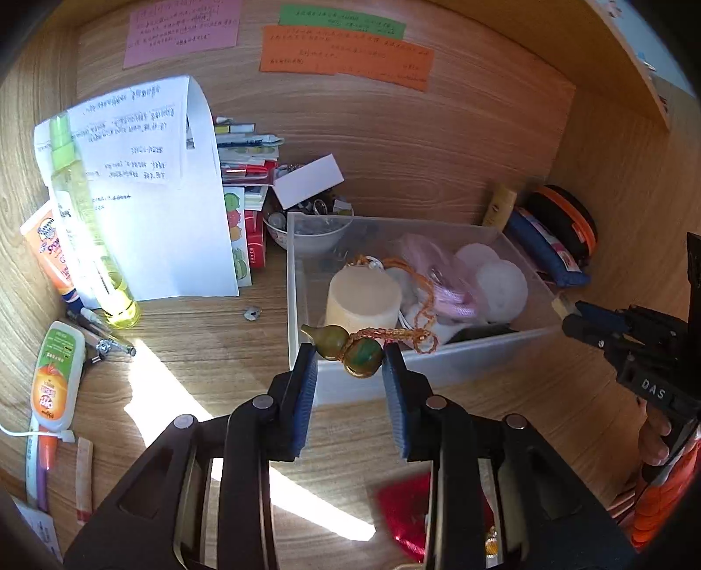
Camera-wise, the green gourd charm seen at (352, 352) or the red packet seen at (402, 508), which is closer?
Measured from the camera, the closer of the green gourd charm seen at (352, 352) and the red packet seen at (402, 508) is the green gourd charm.

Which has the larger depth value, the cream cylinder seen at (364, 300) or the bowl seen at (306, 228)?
Ranking the cream cylinder seen at (364, 300) and the bowl seen at (306, 228) by depth, the farther comes out as the bowl.

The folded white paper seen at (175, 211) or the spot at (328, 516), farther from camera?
In terms of distance to the camera, between the folded white paper seen at (175, 211) and the spot at (328, 516) the larger belongs to the folded white paper seen at (175, 211).

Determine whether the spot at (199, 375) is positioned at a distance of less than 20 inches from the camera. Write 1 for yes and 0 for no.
1

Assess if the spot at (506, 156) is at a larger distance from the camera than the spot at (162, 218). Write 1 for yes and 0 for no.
1

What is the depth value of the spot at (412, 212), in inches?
The camera is separated from the spot at (412, 212) by 16.0 inches.

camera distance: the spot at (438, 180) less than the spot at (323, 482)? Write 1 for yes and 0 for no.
0

